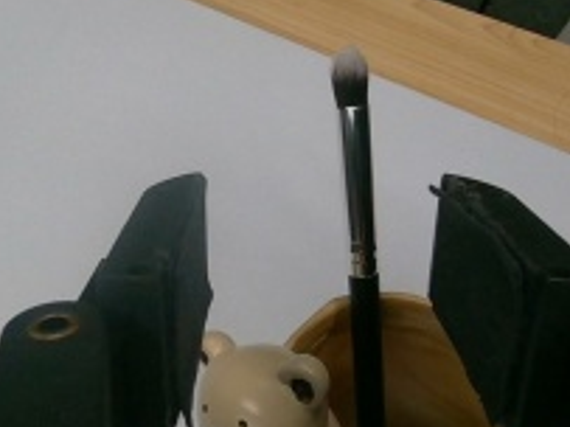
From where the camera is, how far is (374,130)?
294 millimetres

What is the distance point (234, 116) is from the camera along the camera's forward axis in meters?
0.304

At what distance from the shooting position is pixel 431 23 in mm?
369

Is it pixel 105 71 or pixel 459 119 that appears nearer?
pixel 459 119

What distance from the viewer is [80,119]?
30.8 cm

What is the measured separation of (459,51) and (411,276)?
0.546ft

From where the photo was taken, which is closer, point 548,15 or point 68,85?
point 68,85

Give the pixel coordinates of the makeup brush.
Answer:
(355,234)

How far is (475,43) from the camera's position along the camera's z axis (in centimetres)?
35.8

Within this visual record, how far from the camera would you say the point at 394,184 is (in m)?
0.276

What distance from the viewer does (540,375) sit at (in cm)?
7.6

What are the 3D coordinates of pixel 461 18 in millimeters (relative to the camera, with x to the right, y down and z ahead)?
(108, -119, 372)

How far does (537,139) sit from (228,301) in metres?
0.182

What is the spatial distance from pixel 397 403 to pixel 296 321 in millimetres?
56

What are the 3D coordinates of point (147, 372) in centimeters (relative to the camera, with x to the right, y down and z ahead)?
(-1.7, 2.0, 7.6)

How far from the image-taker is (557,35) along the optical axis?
137.3cm

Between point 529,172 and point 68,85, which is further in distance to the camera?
point 68,85

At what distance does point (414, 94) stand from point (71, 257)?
182 millimetres
